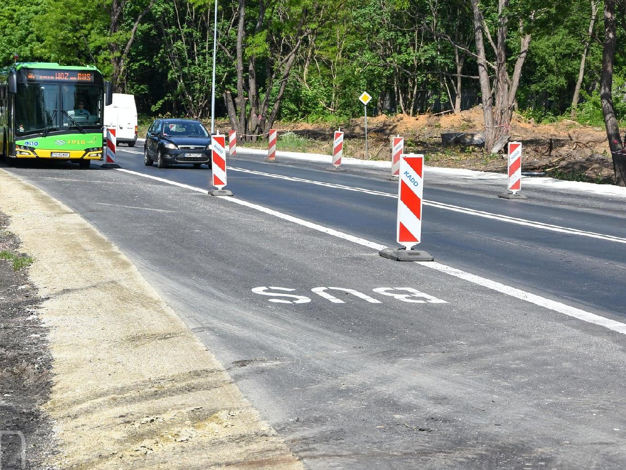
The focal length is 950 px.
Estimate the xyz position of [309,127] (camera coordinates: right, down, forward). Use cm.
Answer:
(-26, -746, 6623)

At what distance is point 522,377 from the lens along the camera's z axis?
6174 mm

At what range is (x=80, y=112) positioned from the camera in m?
28.0

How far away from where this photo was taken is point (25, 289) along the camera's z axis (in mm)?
9019

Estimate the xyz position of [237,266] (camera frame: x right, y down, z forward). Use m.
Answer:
(-0.85, 0.36, 10.64)

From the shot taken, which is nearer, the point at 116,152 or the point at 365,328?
the point at 365,328

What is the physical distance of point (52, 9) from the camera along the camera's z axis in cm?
6401

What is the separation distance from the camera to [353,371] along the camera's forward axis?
20.5 ft

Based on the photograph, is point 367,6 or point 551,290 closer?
point 551,290

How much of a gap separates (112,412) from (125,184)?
58.3ft

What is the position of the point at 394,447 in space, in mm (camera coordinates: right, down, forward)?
(407, 1065, 4783)

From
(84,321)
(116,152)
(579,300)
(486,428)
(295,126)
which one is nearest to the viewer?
(486,428)

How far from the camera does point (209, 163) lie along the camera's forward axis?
99.8 ft

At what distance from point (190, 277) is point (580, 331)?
13.5ft

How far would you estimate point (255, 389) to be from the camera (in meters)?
5.73

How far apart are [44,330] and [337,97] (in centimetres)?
6669

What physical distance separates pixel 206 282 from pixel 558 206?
497 inches

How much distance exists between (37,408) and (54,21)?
204 feet

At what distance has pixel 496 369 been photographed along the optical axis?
638cm

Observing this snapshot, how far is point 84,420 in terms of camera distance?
514 cm

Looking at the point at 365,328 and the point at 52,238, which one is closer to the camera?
the point at 365,328

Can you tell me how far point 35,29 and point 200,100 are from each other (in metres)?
13.4

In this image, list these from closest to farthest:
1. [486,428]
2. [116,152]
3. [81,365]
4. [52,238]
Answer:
1. [486,428]
2. [81,365]
3. [52,238]
4. [116,152]
